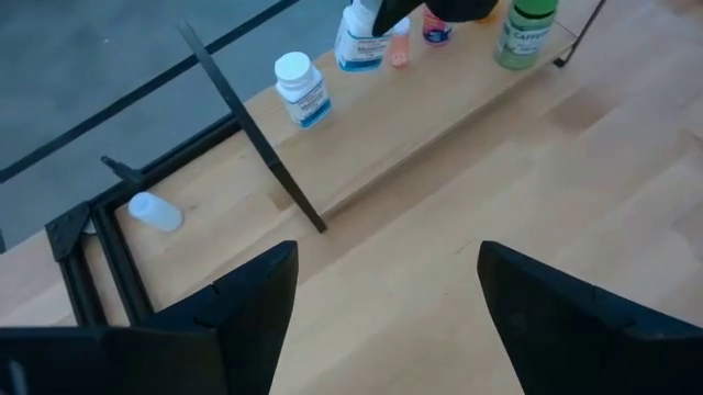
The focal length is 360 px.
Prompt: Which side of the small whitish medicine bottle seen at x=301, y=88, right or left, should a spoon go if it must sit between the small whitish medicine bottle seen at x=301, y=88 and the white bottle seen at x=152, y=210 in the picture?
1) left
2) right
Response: 1) left

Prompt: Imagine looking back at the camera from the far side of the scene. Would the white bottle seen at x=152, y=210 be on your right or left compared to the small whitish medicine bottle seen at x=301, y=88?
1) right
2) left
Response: 1) right

